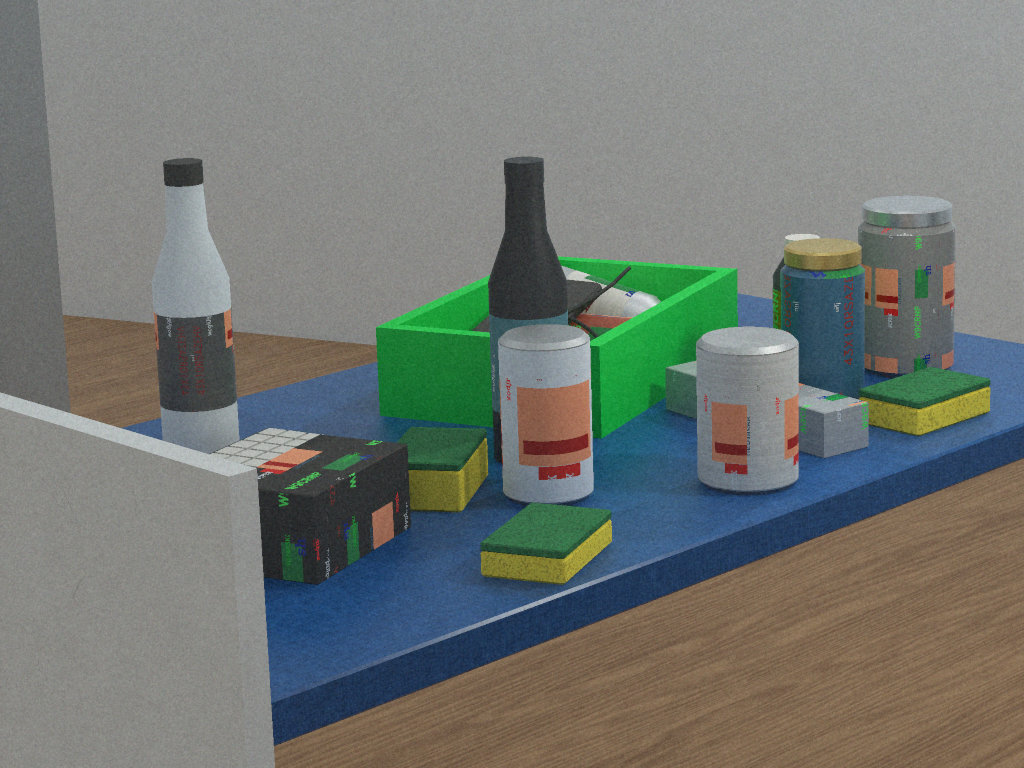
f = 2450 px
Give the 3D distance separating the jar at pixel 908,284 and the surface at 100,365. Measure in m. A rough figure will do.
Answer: About 3.1 m.
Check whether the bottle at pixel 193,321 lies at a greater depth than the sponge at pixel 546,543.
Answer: Yes.
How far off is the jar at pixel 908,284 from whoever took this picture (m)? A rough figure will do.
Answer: About 2.1 m.
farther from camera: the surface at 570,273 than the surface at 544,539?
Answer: Yes.
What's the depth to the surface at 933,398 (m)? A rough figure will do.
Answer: About 1.9 m.
